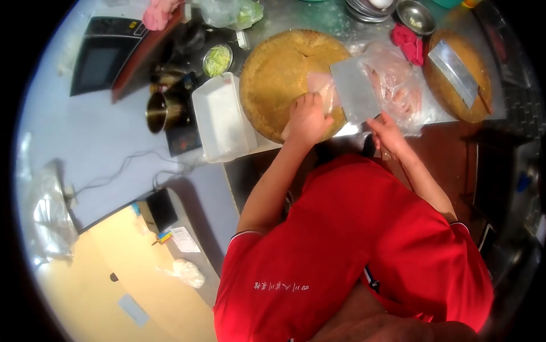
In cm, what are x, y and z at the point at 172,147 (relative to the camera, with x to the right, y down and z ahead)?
(-60.7, -14.9, 79.1)

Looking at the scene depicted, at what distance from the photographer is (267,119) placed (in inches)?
21.06

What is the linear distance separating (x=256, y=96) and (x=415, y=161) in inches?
19.91

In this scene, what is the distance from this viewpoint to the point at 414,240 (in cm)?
16.1

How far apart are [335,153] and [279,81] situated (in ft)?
3.193

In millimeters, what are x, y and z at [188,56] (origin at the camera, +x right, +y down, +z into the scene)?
(-488, -600, 635)

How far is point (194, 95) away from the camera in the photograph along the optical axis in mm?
635

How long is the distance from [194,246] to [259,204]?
21.85 inches

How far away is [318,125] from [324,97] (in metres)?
0.116

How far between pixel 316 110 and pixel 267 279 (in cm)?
37.6

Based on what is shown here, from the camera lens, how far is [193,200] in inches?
31.43

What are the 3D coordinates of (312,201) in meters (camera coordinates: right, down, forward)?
(0.049, 0.048, 0.319)

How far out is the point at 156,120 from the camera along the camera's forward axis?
60.8 cm

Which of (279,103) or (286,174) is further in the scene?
(279,103)

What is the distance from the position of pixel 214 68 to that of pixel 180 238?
82.0cm

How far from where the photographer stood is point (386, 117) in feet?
1.263

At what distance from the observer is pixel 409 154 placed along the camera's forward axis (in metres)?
0.347

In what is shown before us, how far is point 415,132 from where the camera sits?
1.273 feet

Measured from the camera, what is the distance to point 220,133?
28.55 inches
